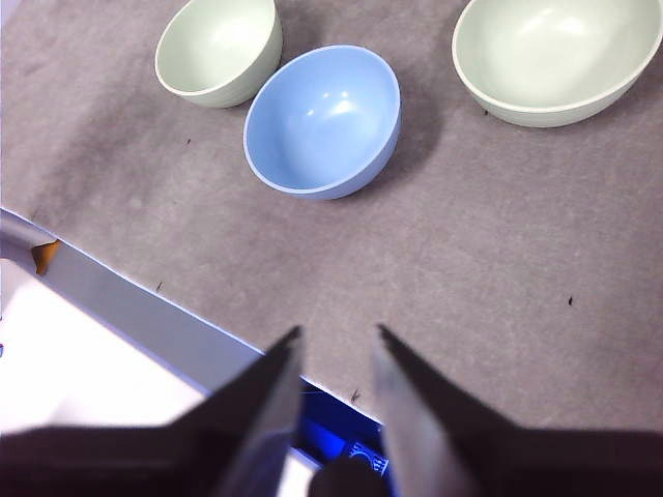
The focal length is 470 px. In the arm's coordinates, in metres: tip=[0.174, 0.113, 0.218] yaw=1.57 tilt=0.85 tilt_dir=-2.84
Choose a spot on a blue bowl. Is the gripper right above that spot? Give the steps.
Blue bowl: pixel (323, 119)
Going straight down, the gripper lands at: (438, 409)
Offset right in the image ≈ -0.081 m
Offset up in the image ≈ 0.254 m
Image right, in the arm's axes = (cos(yaw), sin(yaw)) = (cos(1.57), sin(1.57)) = (0.001, 1.000)
Image up, in the arm's axes = (-sin(yaw), cos(yaw)) = (-1.000, 0.001)
Move = offset right * image right + offset up * image up = -0.081 * (0.001, 1.000) + 0.254 * (-1.000, 0.001) = (-0.254, -0.081) m
Goal = tip + move = (0.174, 0.113) + (-0.254, -0.081) = (-0.080, 0.032) m
Distance to move = sqrt((-0.254)^2 + (-0.081)^2) = 0.267 m
Lined up (within 0.02 m)? 0.267 >= 0.02, so no
